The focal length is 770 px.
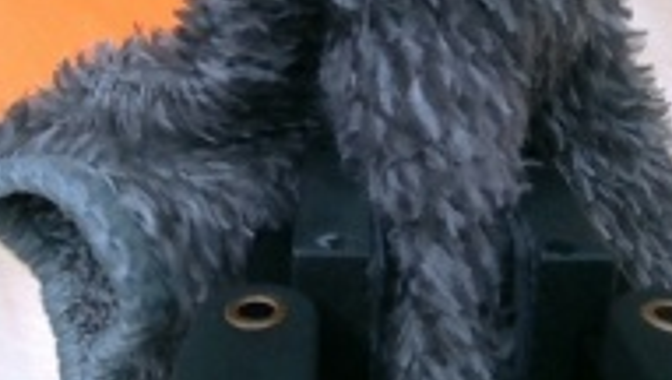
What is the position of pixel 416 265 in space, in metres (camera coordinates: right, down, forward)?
(0.008, 0.007, 0.077)

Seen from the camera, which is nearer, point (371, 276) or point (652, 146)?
point (371, 276)

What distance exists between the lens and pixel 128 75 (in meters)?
0.094

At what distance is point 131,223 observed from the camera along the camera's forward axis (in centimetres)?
8.8

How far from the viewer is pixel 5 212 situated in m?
0.102

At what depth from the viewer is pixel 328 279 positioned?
7.2 cm

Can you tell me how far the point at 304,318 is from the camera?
0.068 metres

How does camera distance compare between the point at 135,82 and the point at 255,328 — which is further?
the point at 135,82

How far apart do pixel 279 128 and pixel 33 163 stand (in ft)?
0.098

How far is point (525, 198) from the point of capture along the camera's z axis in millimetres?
82

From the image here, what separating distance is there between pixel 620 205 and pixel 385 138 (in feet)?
0.116

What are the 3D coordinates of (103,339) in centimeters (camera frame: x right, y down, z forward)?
(-2.8, 1.8, 9.3)

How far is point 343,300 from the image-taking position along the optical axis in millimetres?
73

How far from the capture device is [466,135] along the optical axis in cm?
7.8

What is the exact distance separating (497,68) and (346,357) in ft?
0.108

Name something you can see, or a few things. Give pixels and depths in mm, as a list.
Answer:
- cloth (445,65): 78 mm
